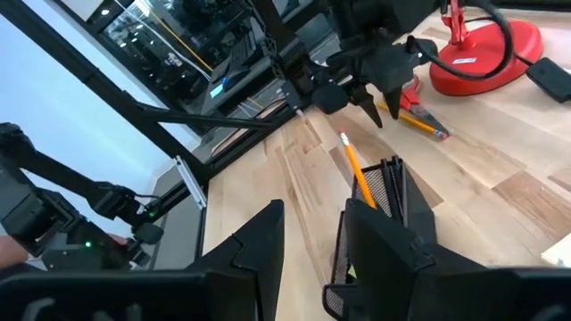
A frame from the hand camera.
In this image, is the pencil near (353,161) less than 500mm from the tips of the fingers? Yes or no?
Yes
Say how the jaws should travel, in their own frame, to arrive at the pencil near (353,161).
Right: 56mm, then down: 55mm, then forward: 197mm
